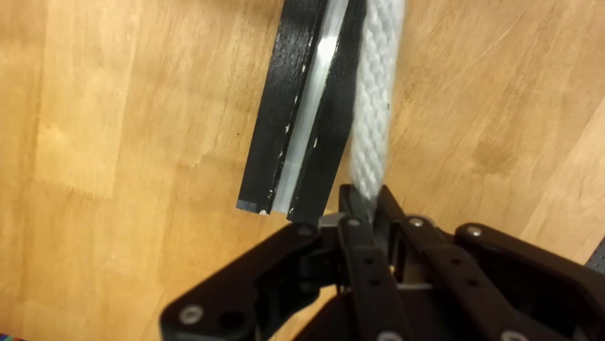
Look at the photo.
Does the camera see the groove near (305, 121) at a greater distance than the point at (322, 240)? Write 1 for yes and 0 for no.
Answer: 1
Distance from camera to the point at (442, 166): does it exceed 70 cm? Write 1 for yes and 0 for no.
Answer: 0
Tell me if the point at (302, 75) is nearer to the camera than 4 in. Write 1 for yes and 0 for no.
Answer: 0
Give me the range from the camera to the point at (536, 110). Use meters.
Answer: approx. 0.292 m
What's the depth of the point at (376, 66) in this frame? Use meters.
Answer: approx. 0.147 m
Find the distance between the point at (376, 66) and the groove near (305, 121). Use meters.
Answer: approx. 0.110 m
